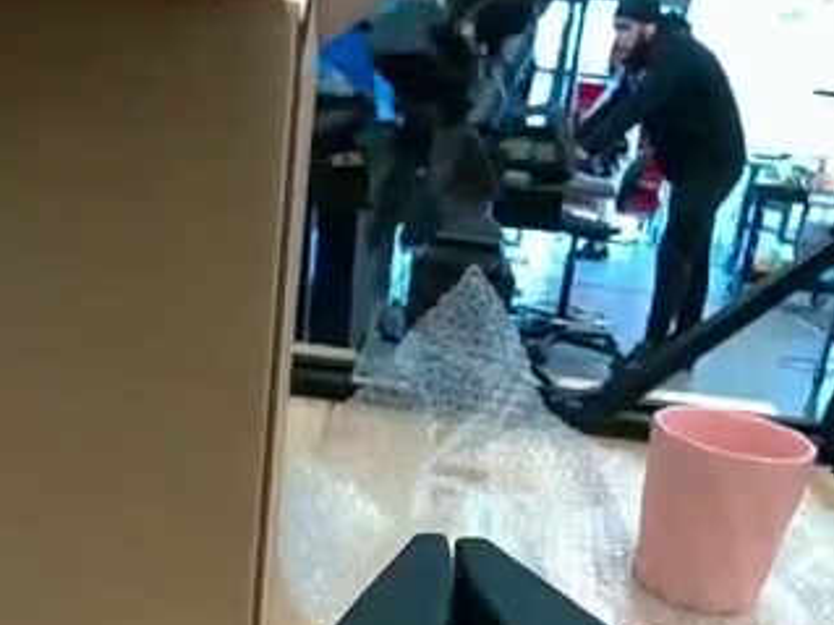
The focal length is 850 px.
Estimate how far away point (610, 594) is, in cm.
48.8
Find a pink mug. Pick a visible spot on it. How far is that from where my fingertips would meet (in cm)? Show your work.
Where the fingertips would meet: at (459, 576), depth ≈ 11.0 cm
Pink mug: at (730, 464), depth ≈ 45.8 cm
Ahead = object depth - fingertip depth = 45.8 - 11.0 = 34.8 cm
Right of the fingertips ≈ 17.9 cm
Down from the fingertips ≈ 0.0 cm
Total distance = √(ahead² + right² + down²) = √(34.8² + 17.9² + 0.0²) = 39.1 cm
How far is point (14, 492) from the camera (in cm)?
25.8
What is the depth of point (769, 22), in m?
3.741
